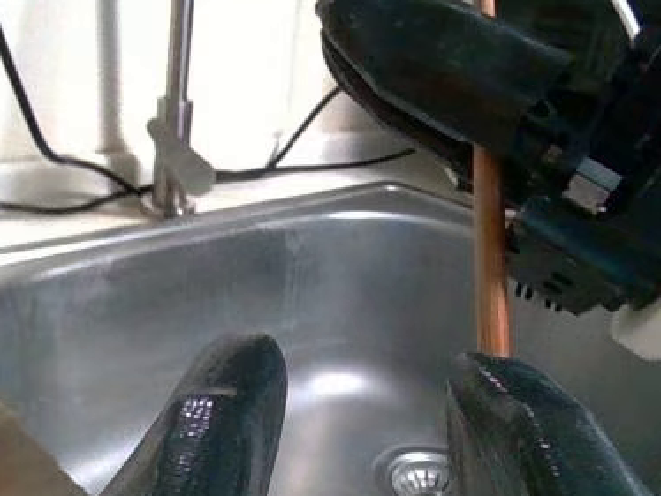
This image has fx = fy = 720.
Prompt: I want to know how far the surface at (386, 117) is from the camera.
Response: 17.8 cm

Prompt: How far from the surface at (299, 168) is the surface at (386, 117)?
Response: 56.9 cm

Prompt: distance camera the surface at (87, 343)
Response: 48.9 cm

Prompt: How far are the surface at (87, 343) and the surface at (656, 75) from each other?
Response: 42.9 cm

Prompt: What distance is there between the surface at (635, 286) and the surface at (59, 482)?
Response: 20.4 cm

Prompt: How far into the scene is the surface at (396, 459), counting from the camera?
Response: 62.1 cm

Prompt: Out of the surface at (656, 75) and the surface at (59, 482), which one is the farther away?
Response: the surface at (59, 482)

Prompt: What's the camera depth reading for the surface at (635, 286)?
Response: 14.9 cm

